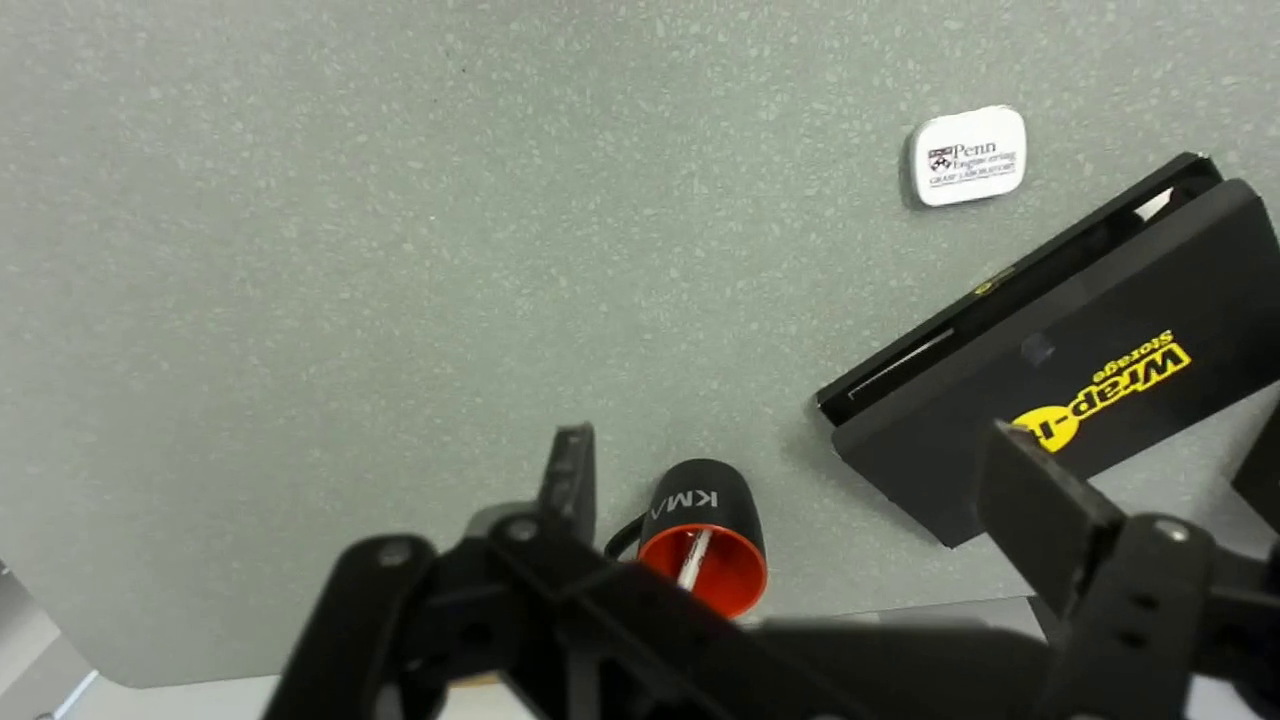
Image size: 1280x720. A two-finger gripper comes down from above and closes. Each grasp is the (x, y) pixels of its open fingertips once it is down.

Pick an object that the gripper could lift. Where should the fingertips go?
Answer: [[961, 97], [965, 211]]

